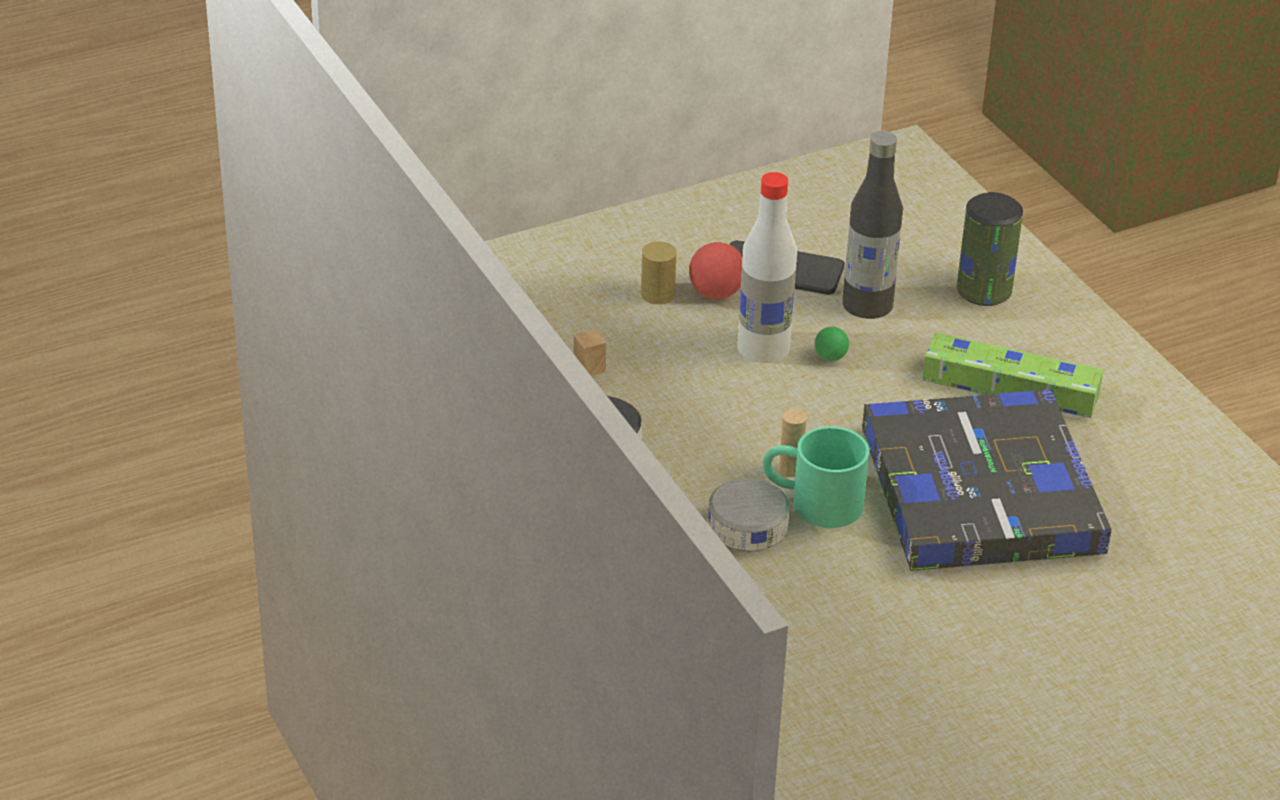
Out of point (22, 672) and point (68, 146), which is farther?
point (68, 146)

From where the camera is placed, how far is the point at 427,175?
95.55 inches

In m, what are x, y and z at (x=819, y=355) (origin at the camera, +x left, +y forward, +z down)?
(-0.204, 3.058, -0.051)

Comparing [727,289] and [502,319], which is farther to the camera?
[727,289]

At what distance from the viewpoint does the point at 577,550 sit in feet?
7.507

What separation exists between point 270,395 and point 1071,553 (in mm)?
931

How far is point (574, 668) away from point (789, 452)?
1.762 ft

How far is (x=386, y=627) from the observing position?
2905 millimetres

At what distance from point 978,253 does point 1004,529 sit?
1.443 ft

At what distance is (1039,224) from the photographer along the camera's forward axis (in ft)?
14.653

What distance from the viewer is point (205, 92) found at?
4.720m

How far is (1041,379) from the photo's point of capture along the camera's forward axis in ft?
9.821

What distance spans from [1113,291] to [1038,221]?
8.53 inches

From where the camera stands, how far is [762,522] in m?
2.795

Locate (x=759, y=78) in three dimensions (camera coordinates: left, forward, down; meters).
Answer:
(-0.152, 3.423, -0.409)

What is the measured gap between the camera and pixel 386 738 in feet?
9.950

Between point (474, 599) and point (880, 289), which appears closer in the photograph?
point (474, 599)
